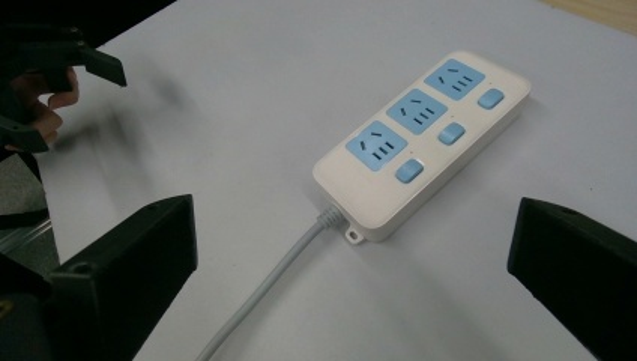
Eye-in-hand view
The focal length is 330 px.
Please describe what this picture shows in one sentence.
A white power strip with three light blue socket panels and three light blue switches lies on a pale tabletop, with dark gripper jaws visible at the edges and part of a person's hand at the left.
What's the distance between the spot at (371,92) and the spot at (478,44) in cm? A rough figure will do. Tell me briefly.
roughly 11 centimeters
Pick the nearer of the spot at (137,199) and the spot at (589,166). Tell me briefly.
The spot at (589,166).
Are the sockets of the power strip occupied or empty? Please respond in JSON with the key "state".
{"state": "empty"}
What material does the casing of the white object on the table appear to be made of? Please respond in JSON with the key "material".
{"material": "plastic"}
distance camera the power strip at (422,142)
(in cm) A rough figure will do. Tell me briefly.
Looks like 23 centimeters.
hey which is further back, the spot at (44,26) or the spot at (328,334)
Tell me briefly.
The farther one is the spot at (44,26).
